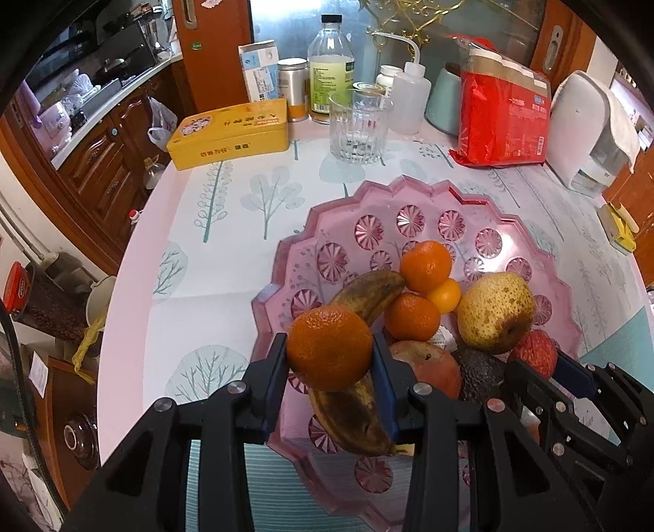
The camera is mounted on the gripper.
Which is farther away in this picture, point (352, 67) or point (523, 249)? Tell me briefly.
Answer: Point (352, 67) is farther.
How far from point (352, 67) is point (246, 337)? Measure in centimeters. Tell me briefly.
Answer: They're about 39.6 cm apart.
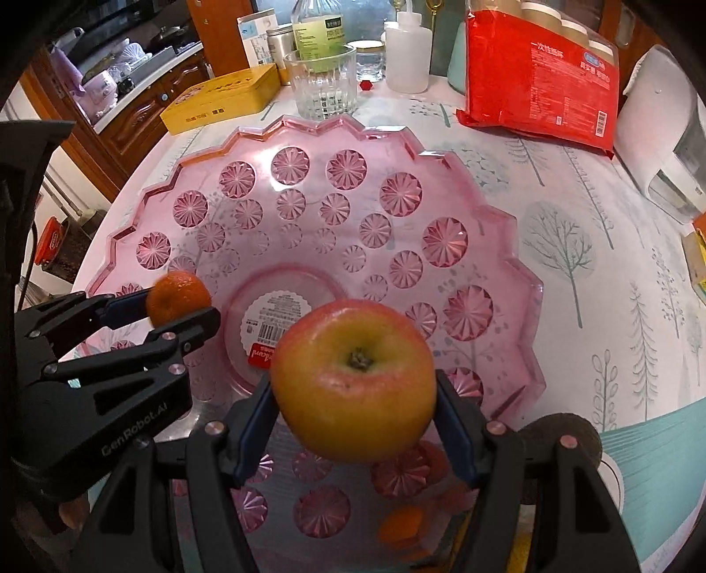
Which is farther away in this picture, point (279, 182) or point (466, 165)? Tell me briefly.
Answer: Point (466, 165) is farther.
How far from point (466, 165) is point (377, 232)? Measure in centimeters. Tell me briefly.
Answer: They're about 14.3 cm apart.
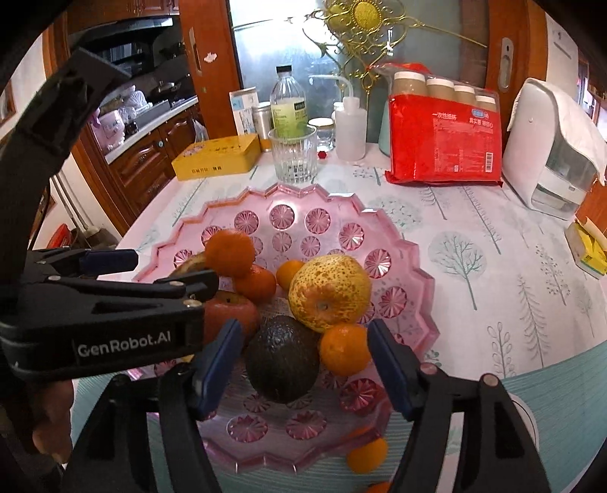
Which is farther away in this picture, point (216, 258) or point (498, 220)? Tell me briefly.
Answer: Point (498, 220) is farther.
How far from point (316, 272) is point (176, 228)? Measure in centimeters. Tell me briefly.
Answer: They're about 17.4 cm apart.
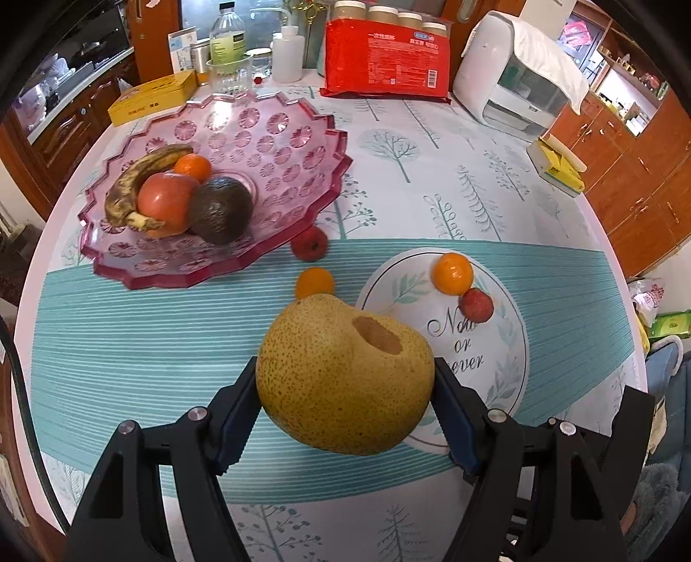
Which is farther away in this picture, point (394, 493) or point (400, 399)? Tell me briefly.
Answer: Point (394, 493) is farther.
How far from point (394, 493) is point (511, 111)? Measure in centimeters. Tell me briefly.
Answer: They're about 69.9 cm apart.
